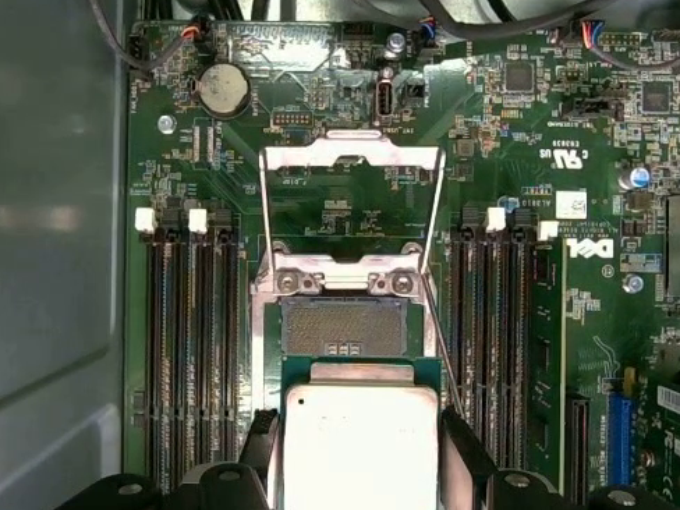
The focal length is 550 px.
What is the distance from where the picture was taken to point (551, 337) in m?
0.21

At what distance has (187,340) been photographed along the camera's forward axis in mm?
225

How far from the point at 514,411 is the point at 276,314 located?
106 mm

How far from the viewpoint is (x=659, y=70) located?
231mm

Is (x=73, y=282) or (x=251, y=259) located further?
(x=251, y=259)

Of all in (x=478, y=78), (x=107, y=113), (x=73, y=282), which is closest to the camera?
(x=73, y=282)

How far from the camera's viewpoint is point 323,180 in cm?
22.8

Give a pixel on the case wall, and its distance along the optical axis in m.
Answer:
(9, 172), 0.141 m

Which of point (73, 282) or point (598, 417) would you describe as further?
point (598, 417)

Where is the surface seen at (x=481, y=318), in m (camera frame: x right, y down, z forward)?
(0.058, 0.026, 0.228)

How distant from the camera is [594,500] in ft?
0.35

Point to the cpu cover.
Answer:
(353,153)

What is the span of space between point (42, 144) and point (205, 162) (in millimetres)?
75

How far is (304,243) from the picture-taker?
0.23 m

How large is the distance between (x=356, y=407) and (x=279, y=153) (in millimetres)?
83

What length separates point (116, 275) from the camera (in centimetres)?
21.9

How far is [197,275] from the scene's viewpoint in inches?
8.78

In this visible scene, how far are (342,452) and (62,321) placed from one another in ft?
0.33

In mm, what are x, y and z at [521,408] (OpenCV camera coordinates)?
(75, 63, 230)
